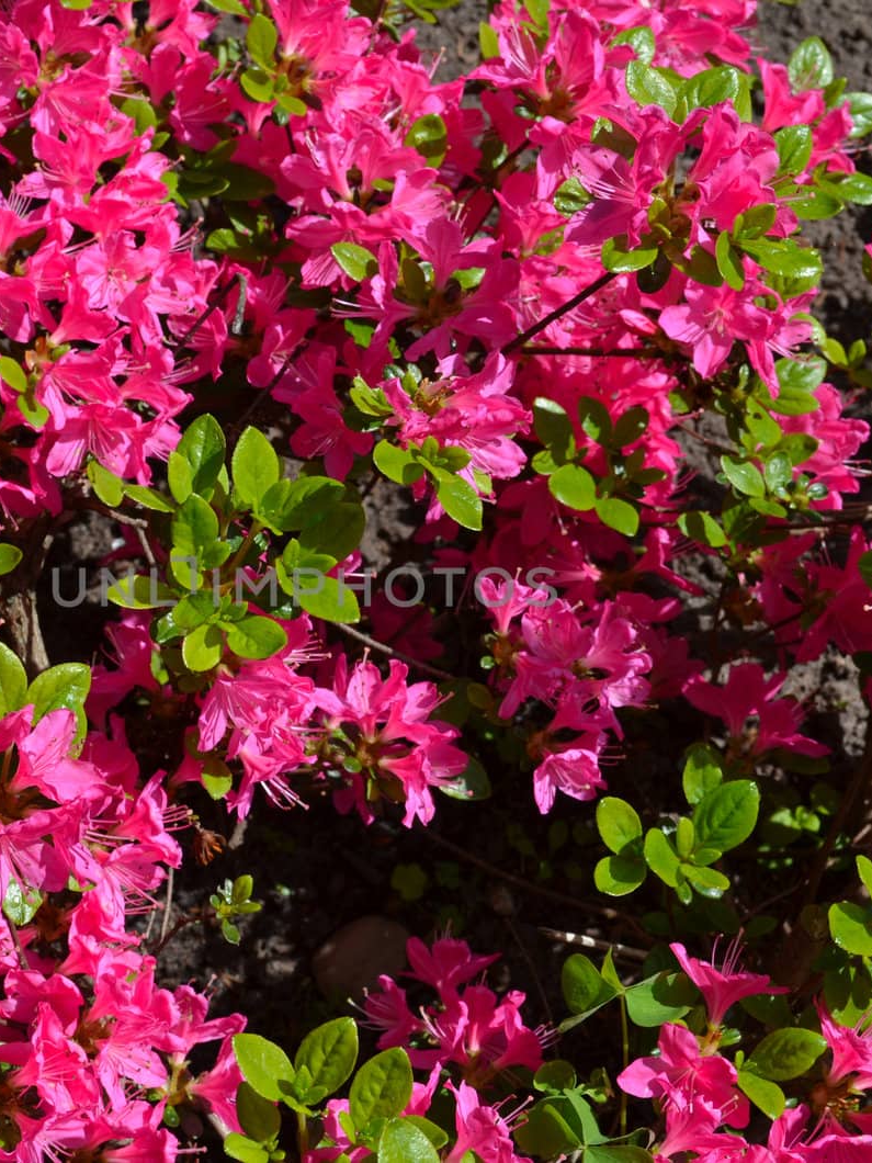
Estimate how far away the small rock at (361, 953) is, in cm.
137.3
